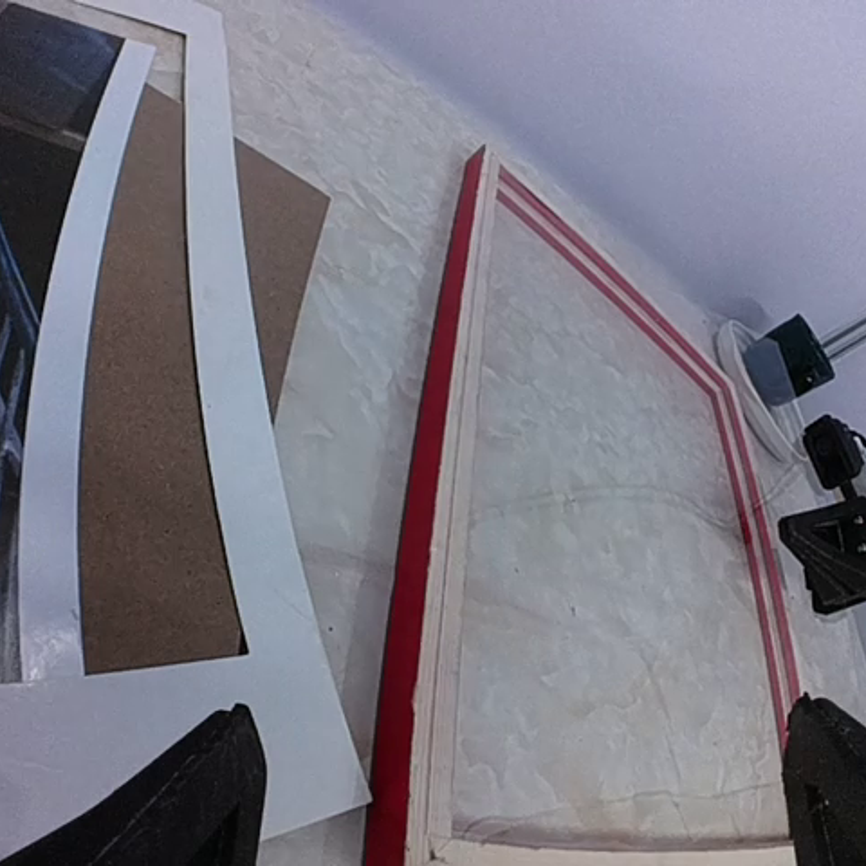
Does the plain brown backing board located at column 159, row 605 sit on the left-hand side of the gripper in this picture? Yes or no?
yes
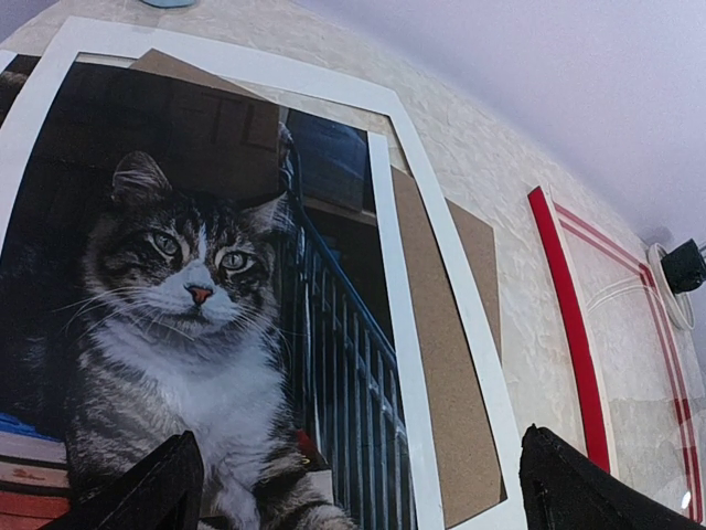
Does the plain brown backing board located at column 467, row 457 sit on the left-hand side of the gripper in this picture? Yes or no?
no
